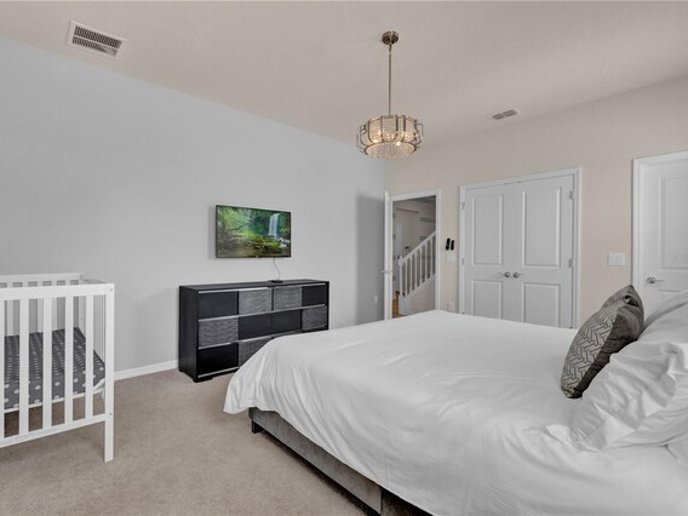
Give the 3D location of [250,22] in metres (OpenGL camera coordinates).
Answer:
(-0.64, 1.59, -2.45)

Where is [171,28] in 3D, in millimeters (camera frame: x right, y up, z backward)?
(-1206, 1599, -2507)

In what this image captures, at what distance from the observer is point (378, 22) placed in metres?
2.48

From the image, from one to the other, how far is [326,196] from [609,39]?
3.15 meters

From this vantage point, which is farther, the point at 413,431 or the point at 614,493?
the point at 413,431

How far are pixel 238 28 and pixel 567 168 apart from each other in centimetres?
338

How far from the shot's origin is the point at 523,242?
165 inches

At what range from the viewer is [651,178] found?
11.2 feet

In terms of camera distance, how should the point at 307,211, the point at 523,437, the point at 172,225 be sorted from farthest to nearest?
the point at 307,211, the point at 172,225, the point at 523,437

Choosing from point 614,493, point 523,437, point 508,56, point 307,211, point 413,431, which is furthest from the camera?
point 307,211

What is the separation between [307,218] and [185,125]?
68.9 inches

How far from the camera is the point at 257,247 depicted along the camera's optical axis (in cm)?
406

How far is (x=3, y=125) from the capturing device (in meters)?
2.63

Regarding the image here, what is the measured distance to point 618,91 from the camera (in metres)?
3.52

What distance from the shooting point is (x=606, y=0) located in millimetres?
2324

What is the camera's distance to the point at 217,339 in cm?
329

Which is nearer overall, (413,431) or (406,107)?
(413,431)

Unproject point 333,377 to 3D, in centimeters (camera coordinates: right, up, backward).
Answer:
(-5, -53, -162)

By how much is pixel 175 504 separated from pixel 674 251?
4.15 m

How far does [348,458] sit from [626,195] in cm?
358

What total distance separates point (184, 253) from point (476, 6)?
312cm

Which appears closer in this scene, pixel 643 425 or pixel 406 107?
pixel 643 425

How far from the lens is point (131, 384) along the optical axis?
9.88 ft
